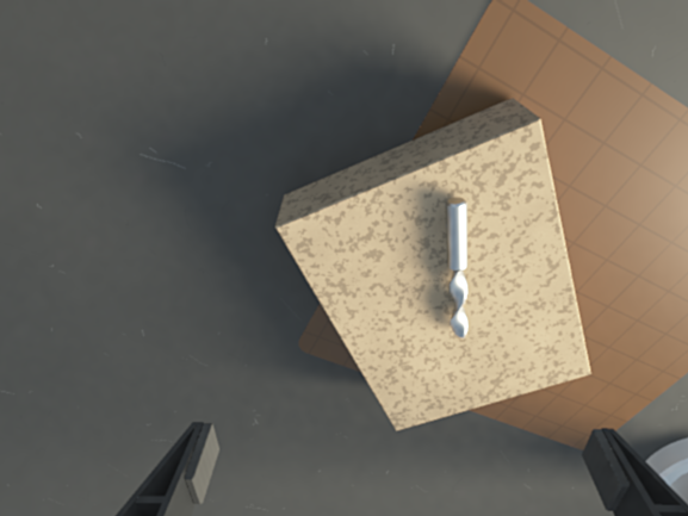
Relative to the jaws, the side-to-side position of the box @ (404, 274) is 1.2 centimeters to the right.
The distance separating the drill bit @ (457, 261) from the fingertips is 13.8 centimeters.
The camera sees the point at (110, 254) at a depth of 30.1 centimeters.
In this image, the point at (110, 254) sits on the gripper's left.
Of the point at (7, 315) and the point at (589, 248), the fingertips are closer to the point at (589, 248).
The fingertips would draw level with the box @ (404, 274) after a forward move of 14.0 centimeters.
